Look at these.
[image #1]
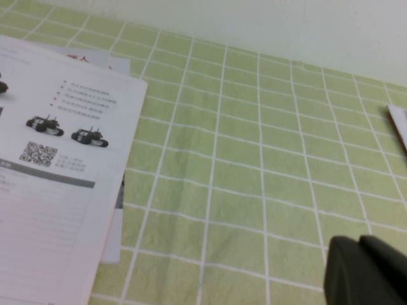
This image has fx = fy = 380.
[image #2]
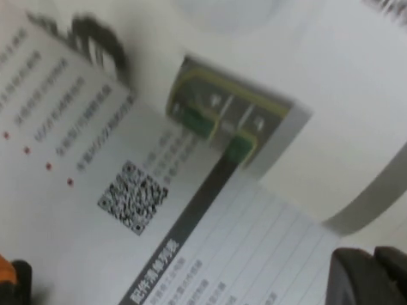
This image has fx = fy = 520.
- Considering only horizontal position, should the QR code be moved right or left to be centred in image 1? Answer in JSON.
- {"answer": "right"}
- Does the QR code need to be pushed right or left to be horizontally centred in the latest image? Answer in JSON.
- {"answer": "right"}
